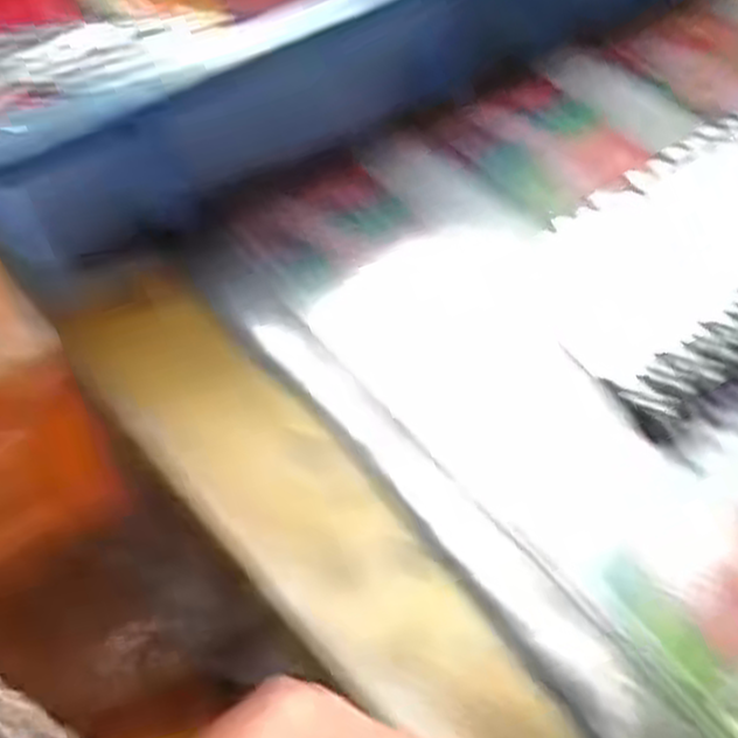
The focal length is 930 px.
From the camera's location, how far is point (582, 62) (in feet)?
1.554

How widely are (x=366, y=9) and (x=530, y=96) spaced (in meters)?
0.114

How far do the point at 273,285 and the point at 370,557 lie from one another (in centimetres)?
13.8

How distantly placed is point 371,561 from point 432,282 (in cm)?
12.4

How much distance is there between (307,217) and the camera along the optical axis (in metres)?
0.418

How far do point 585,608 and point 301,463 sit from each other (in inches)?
4.46

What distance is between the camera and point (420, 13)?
0.397 meters

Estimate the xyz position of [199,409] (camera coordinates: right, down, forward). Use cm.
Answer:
(-6.3, 1.7, 36.3)

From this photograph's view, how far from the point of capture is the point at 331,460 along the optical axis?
34.2cm

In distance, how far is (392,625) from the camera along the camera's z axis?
296 mm

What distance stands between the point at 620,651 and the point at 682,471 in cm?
7.7

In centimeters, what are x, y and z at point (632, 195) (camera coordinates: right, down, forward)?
(12.0, -7.7, 41.7)

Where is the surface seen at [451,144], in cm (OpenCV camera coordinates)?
(4.2, -10.7, 45.6)

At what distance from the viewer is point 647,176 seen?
0.425 meters

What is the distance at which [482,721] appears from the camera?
0.278m

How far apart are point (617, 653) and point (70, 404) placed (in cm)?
34.0

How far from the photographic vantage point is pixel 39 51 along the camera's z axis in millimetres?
482

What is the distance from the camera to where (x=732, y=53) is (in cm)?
48.8

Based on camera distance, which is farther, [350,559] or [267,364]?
[267,364]
